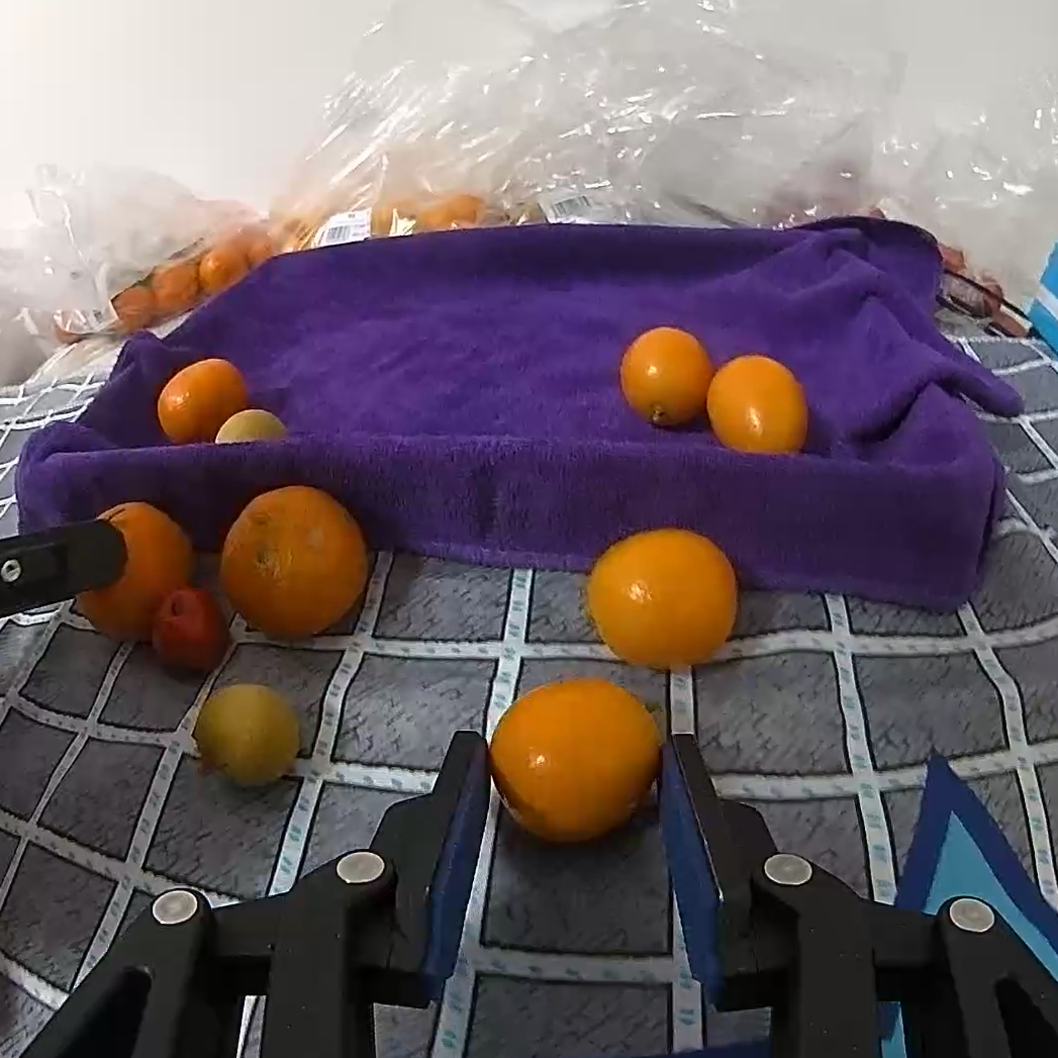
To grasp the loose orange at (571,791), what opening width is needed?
3.2 cm

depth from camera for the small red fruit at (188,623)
14.7 cm

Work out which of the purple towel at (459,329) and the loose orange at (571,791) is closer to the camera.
the loose orange

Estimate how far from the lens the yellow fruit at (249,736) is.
12.2 cm

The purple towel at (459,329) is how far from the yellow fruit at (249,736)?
21.7 cm

